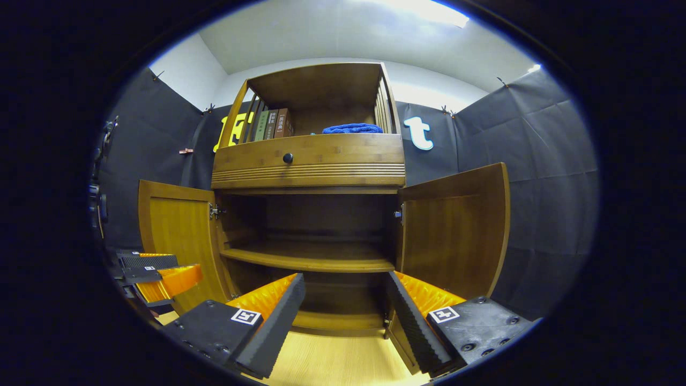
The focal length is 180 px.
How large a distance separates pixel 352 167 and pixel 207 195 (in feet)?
1.349

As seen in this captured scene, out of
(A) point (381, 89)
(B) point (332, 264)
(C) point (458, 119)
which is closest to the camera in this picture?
(B) point (332, 264)

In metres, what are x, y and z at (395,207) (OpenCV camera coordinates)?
(0.137, 0.032, 0.440)

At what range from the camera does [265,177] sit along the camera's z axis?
402 millimetres

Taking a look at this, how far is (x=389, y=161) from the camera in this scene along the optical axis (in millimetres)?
402

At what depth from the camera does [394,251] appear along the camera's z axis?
0.447m

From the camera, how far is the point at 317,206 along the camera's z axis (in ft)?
2.475

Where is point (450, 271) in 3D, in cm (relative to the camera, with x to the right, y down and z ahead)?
(15.5, 12.3, 19.4)

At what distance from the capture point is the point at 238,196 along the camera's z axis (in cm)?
53.2

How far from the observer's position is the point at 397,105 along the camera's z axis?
112.4cm

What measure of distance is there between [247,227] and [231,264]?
180mm

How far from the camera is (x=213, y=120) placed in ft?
2.746

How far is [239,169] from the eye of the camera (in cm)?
40.5

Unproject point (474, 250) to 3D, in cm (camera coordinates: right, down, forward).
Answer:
(15.7, 7.3, 15.4)

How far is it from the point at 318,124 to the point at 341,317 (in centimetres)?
101.8

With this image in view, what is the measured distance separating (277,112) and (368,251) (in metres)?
0.807

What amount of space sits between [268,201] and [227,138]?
39.1 cm

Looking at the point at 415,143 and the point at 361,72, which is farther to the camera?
the point at 415,143

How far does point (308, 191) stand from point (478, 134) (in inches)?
48.44

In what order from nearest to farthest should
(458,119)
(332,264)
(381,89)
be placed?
1. (332,264)
2. (381,89)
3. (458,119)

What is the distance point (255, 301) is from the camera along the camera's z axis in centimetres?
8.4

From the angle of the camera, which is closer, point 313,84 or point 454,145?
point 313,84

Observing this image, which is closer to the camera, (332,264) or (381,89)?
(332,264)
